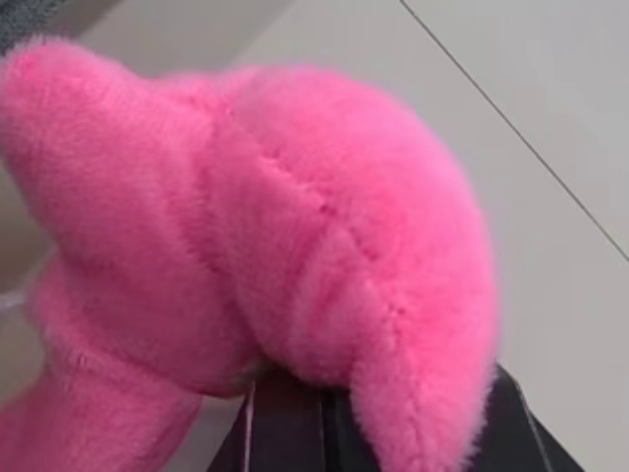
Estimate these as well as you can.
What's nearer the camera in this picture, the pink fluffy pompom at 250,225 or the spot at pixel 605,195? the pink fluffy pompom at 250,225
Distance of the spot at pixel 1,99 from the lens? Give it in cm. 8.1 cm
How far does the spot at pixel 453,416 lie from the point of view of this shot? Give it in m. 0.063 m
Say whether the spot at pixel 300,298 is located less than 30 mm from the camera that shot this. nope
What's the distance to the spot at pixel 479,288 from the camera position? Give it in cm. 6.8 cm
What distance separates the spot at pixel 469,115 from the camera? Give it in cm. 23.7 cm
